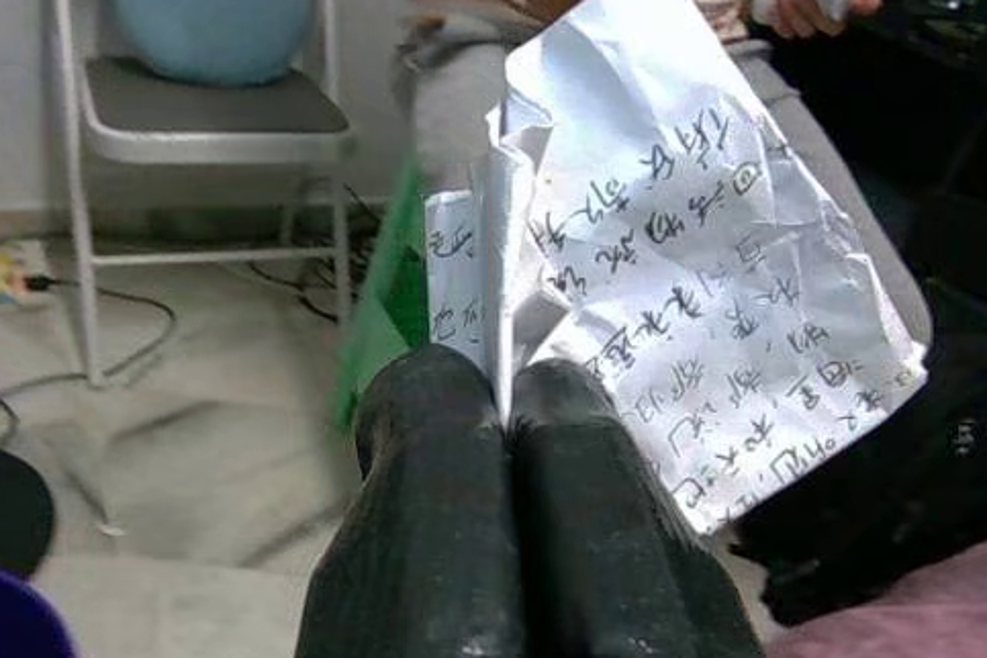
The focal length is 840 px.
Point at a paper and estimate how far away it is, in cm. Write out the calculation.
Position in the image: (661, 248)
Opposite edges: (509, 93), (786, 483)
Apparent size = √((786 - 509)² + (483 - 93)²) = 478 px
Actual size ≈ 7.1 cm
Depth = focal length · actual size / apparent size = 840 · 7.1 / 478 = 12.5 cm
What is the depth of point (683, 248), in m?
0.117
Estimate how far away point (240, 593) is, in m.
1.025
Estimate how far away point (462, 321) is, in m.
0.106
